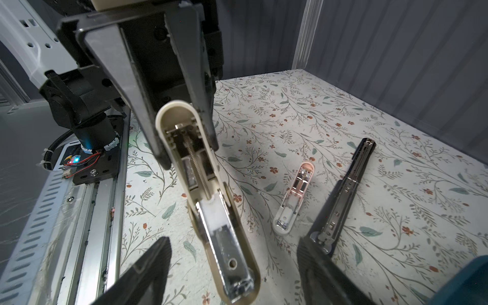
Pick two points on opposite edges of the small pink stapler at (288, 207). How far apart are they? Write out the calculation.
Physical size ~ 11.1 cm
Edge pixels: (278, 233), (309, 162)
Size in pixels = sqrt((309 - 278)**2 + (233 - 162)**2) = 77 px
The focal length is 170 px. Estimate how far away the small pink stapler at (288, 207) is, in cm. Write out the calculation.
Depth = focal length * physical size / size in pixels = 170 * 11.1 / 77 = 24.5 cm
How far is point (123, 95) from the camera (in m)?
0.089
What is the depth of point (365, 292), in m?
0.207
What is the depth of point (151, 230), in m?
0.254
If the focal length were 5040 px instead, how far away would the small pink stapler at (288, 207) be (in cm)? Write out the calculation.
Depth = focal length * physical size / size in pixels = 5040 * 11.1 / 77 = 726.5 cm
